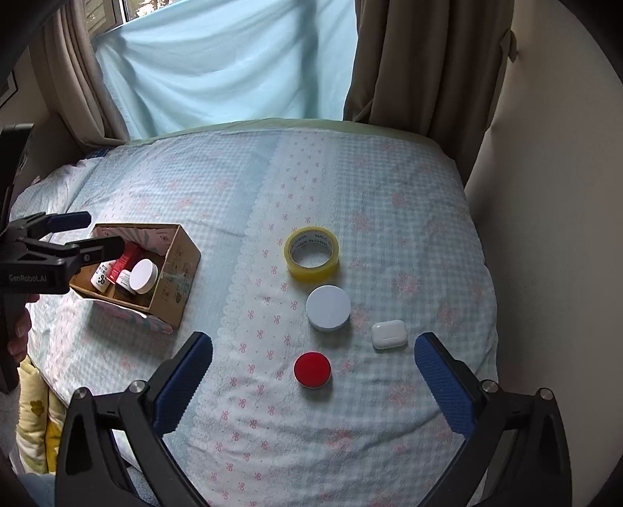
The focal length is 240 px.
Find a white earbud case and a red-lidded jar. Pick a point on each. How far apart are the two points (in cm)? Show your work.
White earbud case: at (389, 334), depth ≈ 35.4 cm
Red-lidded jar: at (312, 369), depth ≈ 31.6 cm
Difference in the image plane ≈ 12.8 cm
Depth difference = 35.4 - 31.6 = 3.8 cm
Straight-line distance = √(difference in the image plane² + depth difference²) = √(12.8² + 3.8²) = 13.4 cm
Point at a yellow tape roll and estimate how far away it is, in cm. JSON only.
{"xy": [312, 252], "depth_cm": 45.2}
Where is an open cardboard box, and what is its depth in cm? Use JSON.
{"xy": [177, 269], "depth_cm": 38.0}
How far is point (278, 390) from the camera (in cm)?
33.2
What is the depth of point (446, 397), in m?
0.07
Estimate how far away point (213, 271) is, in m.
0.44
